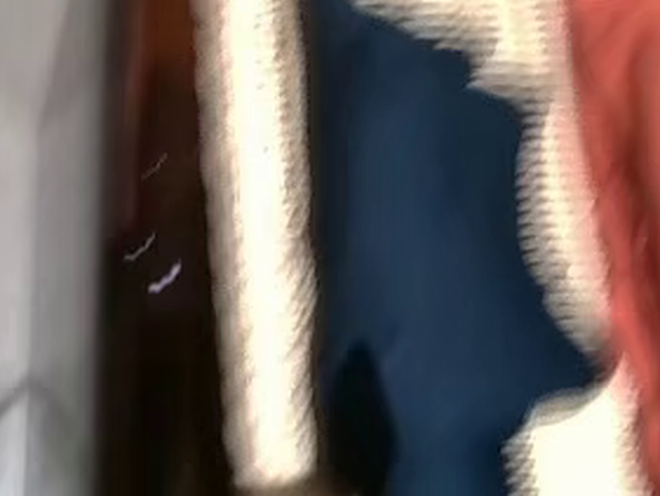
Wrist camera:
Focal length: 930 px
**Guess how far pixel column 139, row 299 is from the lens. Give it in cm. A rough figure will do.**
~32 cm

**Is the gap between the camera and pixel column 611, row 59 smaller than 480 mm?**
yep

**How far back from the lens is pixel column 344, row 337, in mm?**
~307 mm

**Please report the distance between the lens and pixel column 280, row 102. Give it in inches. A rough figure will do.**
~11 in

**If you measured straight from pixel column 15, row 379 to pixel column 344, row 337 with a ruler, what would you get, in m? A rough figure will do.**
~0.41 m

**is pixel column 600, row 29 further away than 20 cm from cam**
yep

